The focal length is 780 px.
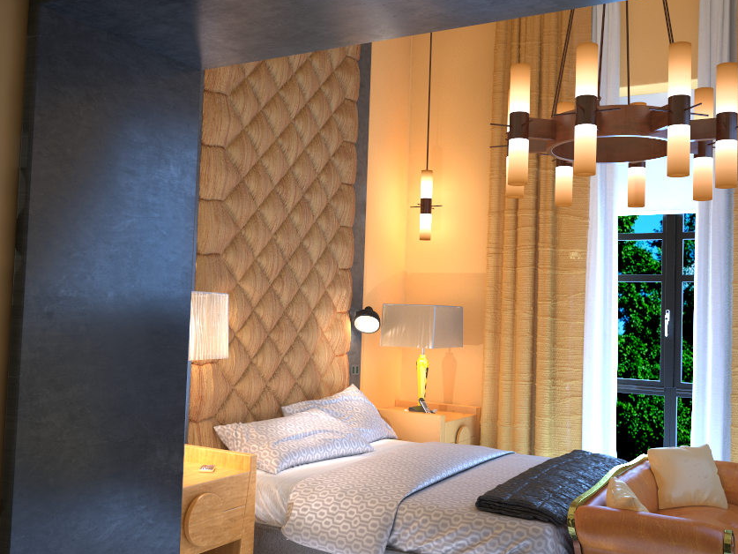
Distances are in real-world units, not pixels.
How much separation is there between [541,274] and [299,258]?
68.6 inches

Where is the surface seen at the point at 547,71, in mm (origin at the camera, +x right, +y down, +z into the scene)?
(1270, -1461, 5530)

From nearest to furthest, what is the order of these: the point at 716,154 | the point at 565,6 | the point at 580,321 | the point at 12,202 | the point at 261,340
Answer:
1. the point at 565,6
2. the point at 12,202
3. the point at 716,154
4. the point at 261,340
5. the point at 580,321

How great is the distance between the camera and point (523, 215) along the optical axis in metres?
5.52

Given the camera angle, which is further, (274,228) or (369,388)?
(369,388)

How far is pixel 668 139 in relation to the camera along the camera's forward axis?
3089mm

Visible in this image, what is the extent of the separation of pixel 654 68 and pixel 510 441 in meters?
2.78

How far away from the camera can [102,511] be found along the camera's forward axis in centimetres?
217

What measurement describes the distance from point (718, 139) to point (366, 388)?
3210mm

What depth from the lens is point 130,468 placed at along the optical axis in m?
2.25

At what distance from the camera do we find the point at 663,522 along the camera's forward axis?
2946mm

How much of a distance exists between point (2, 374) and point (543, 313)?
13.3ft

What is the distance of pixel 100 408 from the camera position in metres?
2.16

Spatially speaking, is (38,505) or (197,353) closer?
(38,505)

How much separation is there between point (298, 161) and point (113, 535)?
3.07 meters

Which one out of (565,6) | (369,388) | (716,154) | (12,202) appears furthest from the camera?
(369,388)

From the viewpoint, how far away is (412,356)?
617 cm

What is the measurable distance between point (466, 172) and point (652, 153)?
2.39 m

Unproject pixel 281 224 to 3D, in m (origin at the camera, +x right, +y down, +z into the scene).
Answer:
(-0.53, -0.32, 4.78)

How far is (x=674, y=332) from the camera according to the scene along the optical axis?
5.40 m

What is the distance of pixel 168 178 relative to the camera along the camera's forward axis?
7.78ft

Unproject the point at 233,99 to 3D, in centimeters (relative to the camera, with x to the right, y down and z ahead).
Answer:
(-75, -99, 437)

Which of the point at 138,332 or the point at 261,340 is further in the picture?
the point at 261,340
